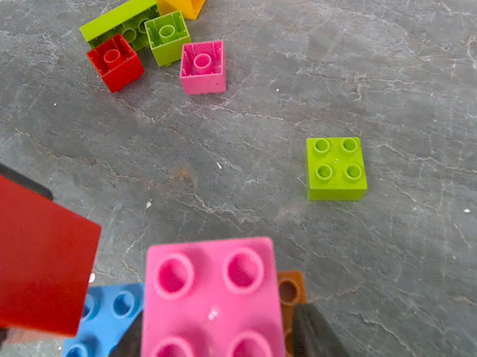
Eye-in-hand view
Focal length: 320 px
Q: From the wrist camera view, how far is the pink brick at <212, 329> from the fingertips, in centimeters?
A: 2.8
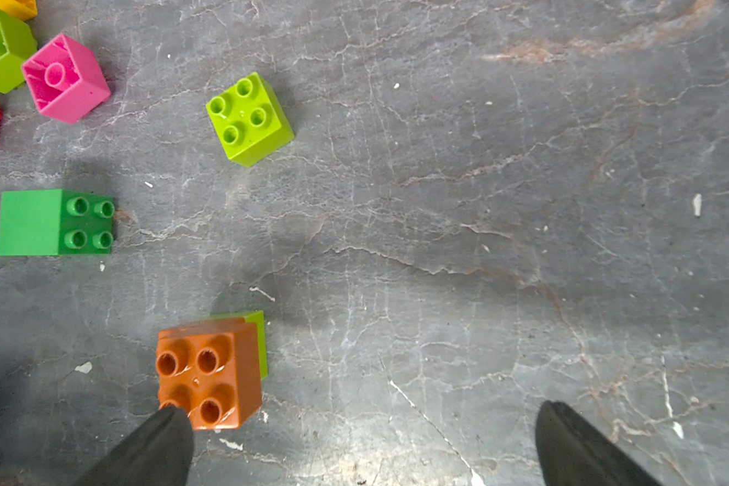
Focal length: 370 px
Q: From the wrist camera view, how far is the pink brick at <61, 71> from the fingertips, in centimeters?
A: 24.4
